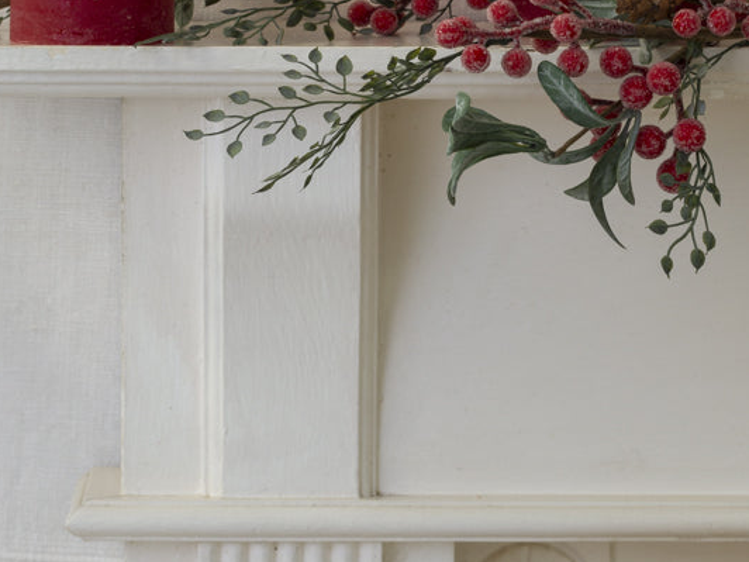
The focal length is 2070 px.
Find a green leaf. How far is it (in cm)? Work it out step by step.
Pixel: (482, 140)
Edge pixels: (447, 144), (539, 134)
Apparent size = sqrt((539 - 447)^2 + (144 - 134)^2) = 93 px
Real size: about 3.9 cm
Distance from the camera = focal length * real size / apparent size = 2070 * 3.9 / 93 = 86.8 cm
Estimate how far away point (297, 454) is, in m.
0.986
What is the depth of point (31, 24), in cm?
90.9
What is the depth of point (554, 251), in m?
0.994
